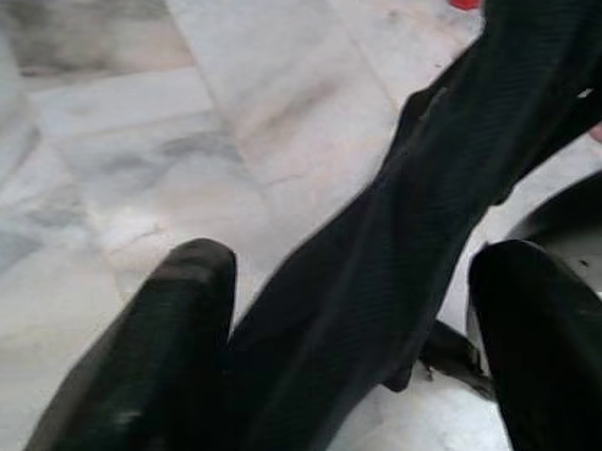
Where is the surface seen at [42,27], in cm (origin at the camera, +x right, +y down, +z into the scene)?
(-50.3, -38.6, 97.4)

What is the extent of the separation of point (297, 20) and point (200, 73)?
23.7 centimetres

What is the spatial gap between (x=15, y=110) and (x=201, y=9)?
0.41m

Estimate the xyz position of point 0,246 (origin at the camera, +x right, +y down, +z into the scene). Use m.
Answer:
(-0.487, 0.034, 0.809)

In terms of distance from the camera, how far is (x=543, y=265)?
0.258 ft

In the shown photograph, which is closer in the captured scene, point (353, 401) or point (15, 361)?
point (353, 401)

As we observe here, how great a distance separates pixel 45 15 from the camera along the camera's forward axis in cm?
98.1

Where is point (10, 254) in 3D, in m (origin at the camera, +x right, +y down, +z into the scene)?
(-0.468, 0.048, 0.803)

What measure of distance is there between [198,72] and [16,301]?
0.51 metres

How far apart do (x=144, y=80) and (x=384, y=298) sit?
955 millimetres

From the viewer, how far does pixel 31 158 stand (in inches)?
34.45

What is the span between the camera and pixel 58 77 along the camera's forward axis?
3.074ft

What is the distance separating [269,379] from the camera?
0.273 ft

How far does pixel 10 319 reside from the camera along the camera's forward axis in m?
0.76

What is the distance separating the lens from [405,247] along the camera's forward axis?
0.280ft

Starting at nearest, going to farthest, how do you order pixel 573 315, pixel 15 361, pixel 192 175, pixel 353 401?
pixel 573 315 → pixel 353 401 → pixel 15 361 → pixel 192 175

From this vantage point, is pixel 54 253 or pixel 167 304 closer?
pixel 167 304

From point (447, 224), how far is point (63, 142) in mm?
931

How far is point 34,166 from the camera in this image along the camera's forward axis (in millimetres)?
869

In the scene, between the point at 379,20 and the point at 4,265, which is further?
the point at 379,20

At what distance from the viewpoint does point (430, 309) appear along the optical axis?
0.09 meters

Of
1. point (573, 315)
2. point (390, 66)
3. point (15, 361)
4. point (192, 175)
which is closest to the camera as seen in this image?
point (573, 315)

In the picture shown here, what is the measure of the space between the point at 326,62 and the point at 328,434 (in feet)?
3.14
